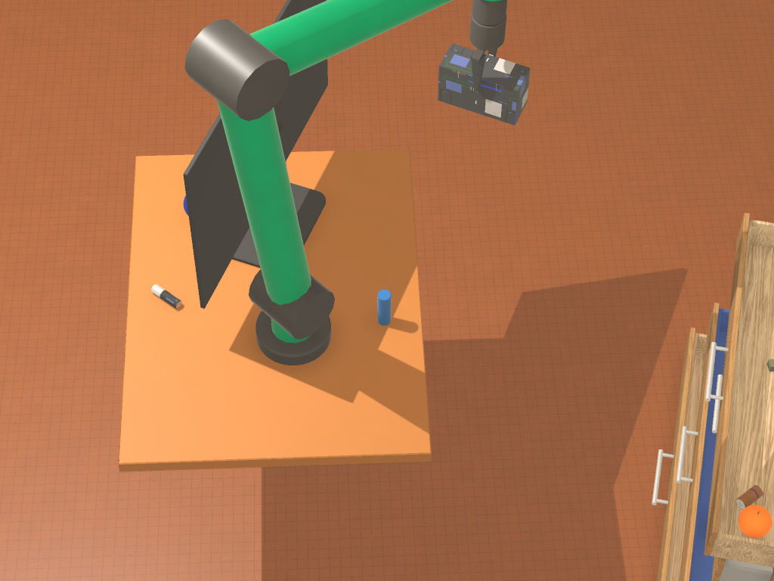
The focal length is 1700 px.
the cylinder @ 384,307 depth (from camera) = 321 cm
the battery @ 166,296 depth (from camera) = 328 cm
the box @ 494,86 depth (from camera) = 314 cm
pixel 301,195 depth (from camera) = 344 cm
